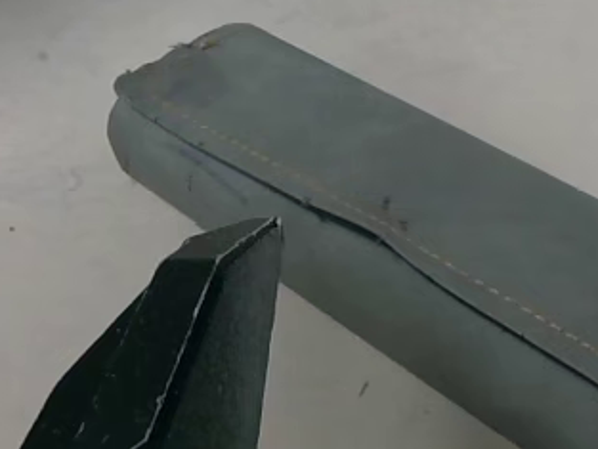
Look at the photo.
What's the as-the-crow-flies distance from the shut case at pixel (400,243) to pixel (449,159)?
About 32 millimetres
What is the depth separation between pixel (570,241) and pixel (556,60), the farther of the two?
About 81 millimetres
What's the distance from my viewpoint to the shut case at pixel (400,243)?
About 155 millimetres
What's the spatial distance between pixel (44,44) and pixel (570,241)?
About 181 millimetres
In terms of distance to the camera, which is greater: pixel (518,331) or pixel (449,159)?
Pixel (449,159)
What's the as-the-crow-flies distance from pixel (537,264) to pixel (518,331)?
About 18 millimetres
How far does pixel (44,44) lie from the point of view of this shot?
About 252 millimetres
